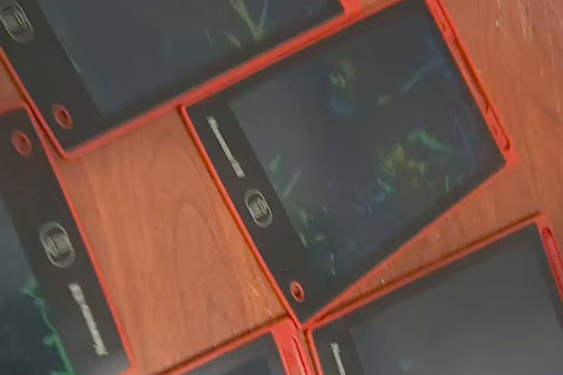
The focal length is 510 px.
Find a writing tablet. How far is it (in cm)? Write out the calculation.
Position in the image: (355, 137)
Endpoints: (304, 47), (409, 239)
Size in the image = sqrt((409 - 304)^2 + (239 - 47)^2) = 219 px
Physical size ≈ 13.8 cm
Distance = focal length * physical size / size in the image = 510 * 13.8 / 219 = 32.1 cm
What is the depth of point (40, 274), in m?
0.256
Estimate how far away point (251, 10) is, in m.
0.321
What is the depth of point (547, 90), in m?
0.414
